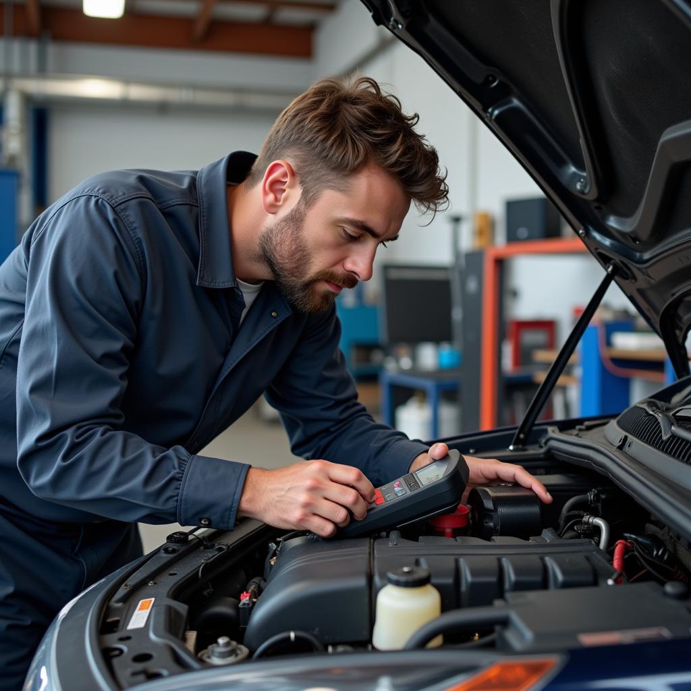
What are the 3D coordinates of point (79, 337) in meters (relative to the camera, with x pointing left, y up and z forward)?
(0.39, 0.01, 1.05)

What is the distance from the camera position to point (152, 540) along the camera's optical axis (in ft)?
10.7

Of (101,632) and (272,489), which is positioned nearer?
(101,632)

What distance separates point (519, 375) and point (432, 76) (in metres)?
3.28

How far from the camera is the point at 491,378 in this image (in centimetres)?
380

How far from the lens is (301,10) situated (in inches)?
319

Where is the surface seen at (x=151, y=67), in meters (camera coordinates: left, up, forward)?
(2.30, 3.29, 8.55)

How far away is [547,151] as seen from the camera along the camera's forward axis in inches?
50.1

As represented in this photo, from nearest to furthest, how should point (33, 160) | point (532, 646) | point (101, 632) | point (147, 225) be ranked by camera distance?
point (532, 646) < point (101, 632) < point (147, 225) < point (33, 160)

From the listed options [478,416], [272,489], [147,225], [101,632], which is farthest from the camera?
[478,416]

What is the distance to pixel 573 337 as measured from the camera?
4.65ft

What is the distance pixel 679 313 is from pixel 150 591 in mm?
1049

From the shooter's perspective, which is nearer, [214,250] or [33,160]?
[214,250]

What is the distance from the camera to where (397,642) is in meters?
0.78

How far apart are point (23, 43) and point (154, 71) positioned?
56.5 inches

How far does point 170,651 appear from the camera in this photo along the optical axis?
2.56 feet

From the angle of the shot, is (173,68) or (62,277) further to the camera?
(173,68)

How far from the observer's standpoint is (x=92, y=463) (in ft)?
3.29

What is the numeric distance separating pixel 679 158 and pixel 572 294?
3.70 meters

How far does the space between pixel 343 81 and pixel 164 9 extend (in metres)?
7.77

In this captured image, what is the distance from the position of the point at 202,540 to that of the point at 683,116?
3.10 feet

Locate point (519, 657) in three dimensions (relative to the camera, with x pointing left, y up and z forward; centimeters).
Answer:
(-15, -27, 63)

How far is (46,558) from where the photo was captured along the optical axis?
1.22 metres
